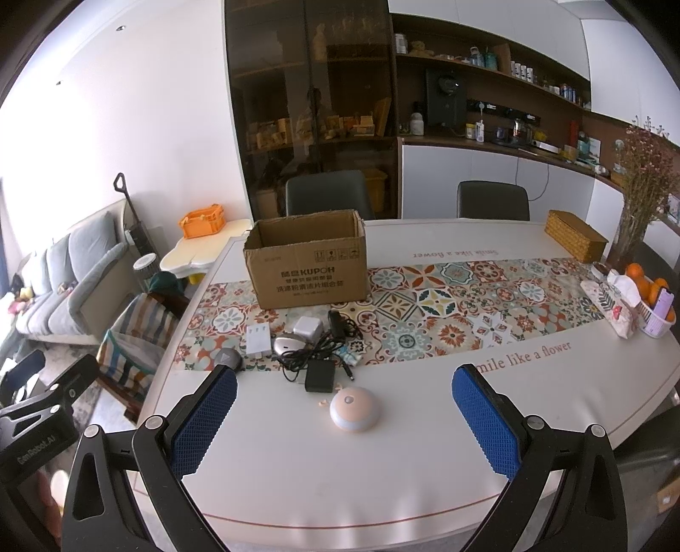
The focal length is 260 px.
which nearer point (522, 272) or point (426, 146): Point (522, 272)
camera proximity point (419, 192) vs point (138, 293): Point (419, 192)
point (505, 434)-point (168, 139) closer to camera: Point (505, 434)
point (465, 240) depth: 75.0 cm
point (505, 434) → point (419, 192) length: 135.3 cm
